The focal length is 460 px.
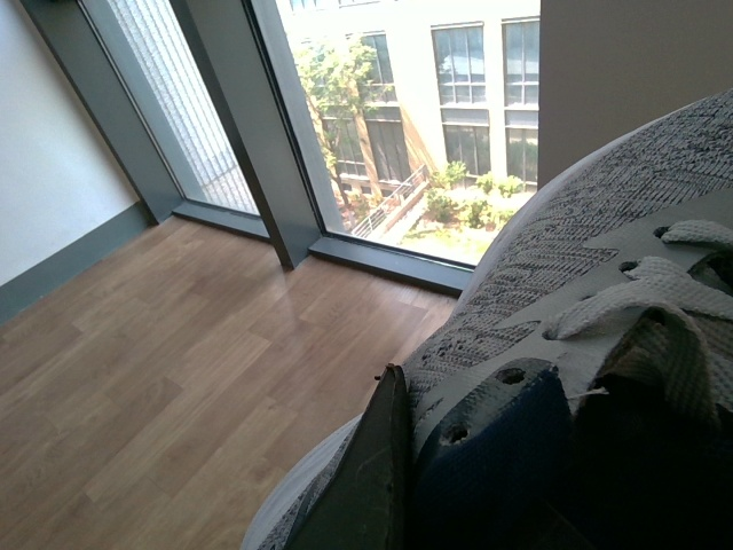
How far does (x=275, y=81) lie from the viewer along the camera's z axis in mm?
1289

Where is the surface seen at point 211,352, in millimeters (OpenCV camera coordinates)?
(-429, 202, 1265)

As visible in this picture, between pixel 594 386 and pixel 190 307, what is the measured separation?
151.8cm

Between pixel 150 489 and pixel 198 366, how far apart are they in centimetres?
34.6

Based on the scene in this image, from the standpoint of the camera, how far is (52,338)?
1.511 metres

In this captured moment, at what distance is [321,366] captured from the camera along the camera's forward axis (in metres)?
1.126

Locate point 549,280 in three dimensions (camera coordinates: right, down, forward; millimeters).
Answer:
(44, 0, 109)

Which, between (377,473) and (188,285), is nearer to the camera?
(377,473)

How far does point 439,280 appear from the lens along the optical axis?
1253 millimetres

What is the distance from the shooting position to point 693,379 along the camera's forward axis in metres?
0.077

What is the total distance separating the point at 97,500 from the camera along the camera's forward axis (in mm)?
972

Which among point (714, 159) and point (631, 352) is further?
point (714, 159)

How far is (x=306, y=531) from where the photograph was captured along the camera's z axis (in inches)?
2.27

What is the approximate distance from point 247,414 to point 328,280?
0.498m

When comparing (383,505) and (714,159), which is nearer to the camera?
(383,505)

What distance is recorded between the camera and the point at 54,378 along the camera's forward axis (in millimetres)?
1338

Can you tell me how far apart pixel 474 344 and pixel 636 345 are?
0.031m
